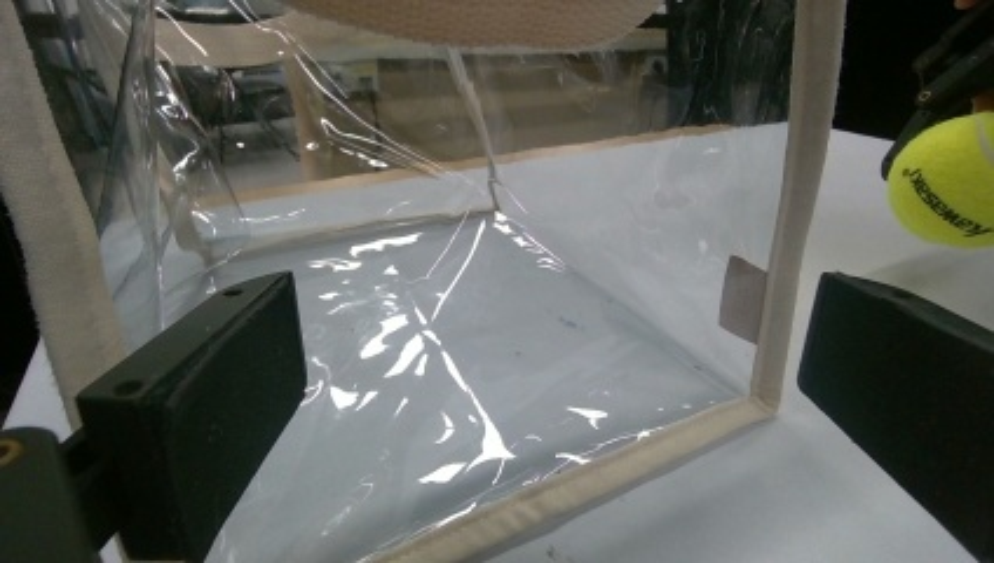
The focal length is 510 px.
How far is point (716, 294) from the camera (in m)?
0.23
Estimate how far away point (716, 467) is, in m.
0.18
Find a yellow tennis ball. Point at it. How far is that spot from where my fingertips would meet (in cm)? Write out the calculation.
Where the fingertips would meet: pixel (542, 290), depth ≈ 11.2 cm
Yellow tennis ball: pixel (941, 179), depth ≈ 24.8 cm
Ahead = object depth - fingertip depth = 24.8 - 11.2 = 13.6 cm
Right of the fingertips ≈ 20.8 cm
Down from the fingertips ≈ -5.2 cm
Distance = √(ahead² + right² + down²) = √(13.6² + 20.8² + (-5.2)²) = 25.4 cm
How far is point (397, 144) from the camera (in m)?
0.49
